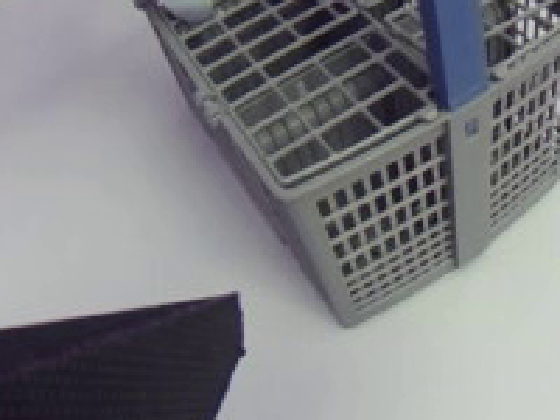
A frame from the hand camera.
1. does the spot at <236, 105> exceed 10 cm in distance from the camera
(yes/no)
yes
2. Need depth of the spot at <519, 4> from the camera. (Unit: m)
approximately 0.237 m
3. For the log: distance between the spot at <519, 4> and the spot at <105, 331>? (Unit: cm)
approximately 22.3 cm
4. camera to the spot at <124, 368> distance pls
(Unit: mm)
approximately 75 mm
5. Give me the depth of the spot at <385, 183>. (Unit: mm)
approximately 228 mm
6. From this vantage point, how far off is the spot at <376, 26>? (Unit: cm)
approximately 24.4 cm
